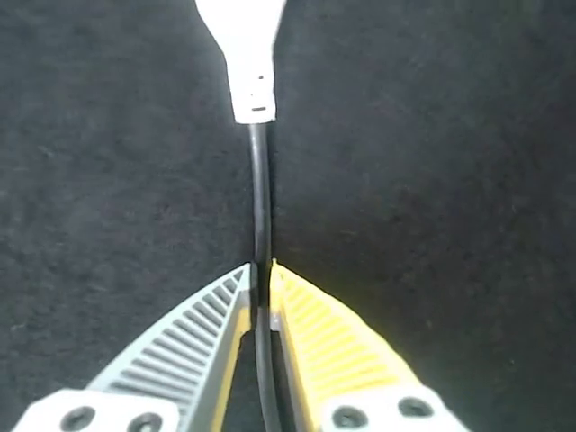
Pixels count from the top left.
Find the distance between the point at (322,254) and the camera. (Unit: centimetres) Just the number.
16.2
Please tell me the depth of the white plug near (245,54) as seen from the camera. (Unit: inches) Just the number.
5.4
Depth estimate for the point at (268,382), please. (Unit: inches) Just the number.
6.0
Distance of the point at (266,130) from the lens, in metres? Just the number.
0.147
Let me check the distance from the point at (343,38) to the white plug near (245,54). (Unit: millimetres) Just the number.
33
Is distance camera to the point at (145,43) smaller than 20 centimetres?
yes
